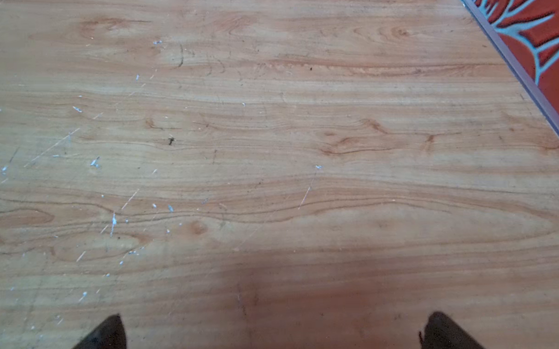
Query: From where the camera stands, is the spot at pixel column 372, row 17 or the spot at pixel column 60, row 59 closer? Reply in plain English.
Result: Of the spot at pixel column 372, row 17 and the spot at pixel column 60, row 59, the lower depth value goes to the spot at pixel column 60, row 59.
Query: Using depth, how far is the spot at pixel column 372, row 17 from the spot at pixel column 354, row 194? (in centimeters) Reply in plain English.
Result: A string stretched from the spot at pixel column 372, row 17 to the spot at pixel column 354, row 194 would measure 19.9 centimetres.
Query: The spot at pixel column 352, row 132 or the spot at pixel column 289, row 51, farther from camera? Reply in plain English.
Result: Ranking the spot at pixel column 352, row 132 and the spot at pixel column 289, row 51 by depth, the farther comes out as the spot at pixel column 289, row 51.
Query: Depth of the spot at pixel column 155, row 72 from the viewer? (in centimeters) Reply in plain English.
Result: The spot at pixel column 155, row 72 has a depth from the camera of 24.0 centimetres.
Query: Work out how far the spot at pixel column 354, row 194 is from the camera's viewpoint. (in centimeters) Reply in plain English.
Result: The spot at pixel column 354, row 194 lies at roughly 19.6 centimetres from the camera.
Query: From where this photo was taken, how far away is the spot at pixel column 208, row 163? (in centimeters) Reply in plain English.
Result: The spot at pixel column 208, row 163 sits 20.0 centimetres from the camera.
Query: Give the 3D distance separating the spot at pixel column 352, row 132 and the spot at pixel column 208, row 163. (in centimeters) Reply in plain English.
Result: The 3D distance between the spot at pixel column 352, row 132 and the spot at pixel column 208, row 163 comes to 10.4 centimetres.
